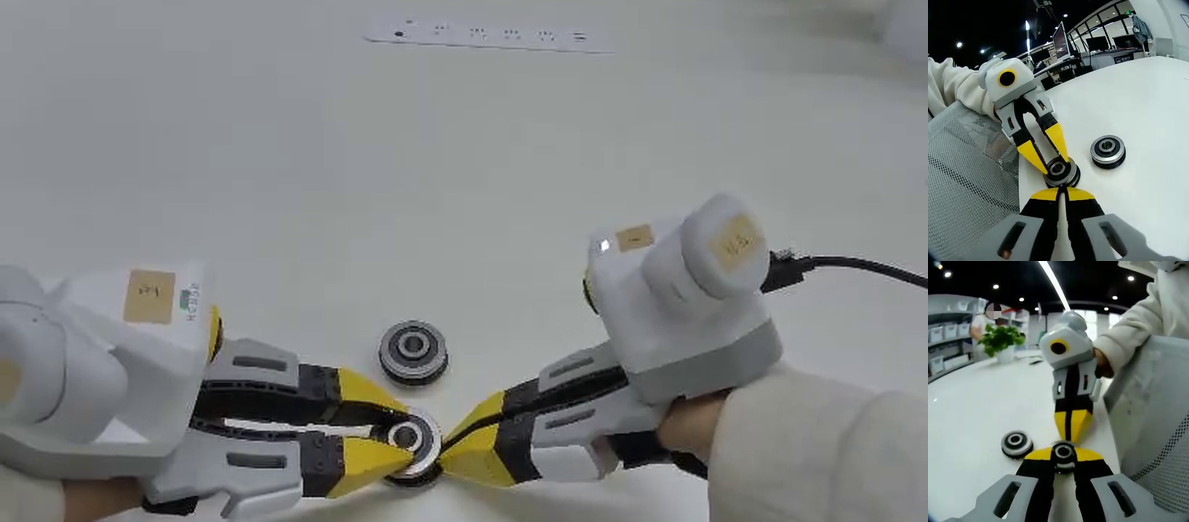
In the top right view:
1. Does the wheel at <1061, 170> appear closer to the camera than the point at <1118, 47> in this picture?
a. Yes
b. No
a
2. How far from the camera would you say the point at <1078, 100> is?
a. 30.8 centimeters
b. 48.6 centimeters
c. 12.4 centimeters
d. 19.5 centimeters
a
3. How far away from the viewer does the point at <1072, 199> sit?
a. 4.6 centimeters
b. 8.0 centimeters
b
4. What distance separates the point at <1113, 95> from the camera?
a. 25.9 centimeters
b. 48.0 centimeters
a
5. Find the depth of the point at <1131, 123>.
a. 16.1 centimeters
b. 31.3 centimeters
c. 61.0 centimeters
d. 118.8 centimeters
a
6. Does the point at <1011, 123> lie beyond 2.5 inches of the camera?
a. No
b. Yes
b
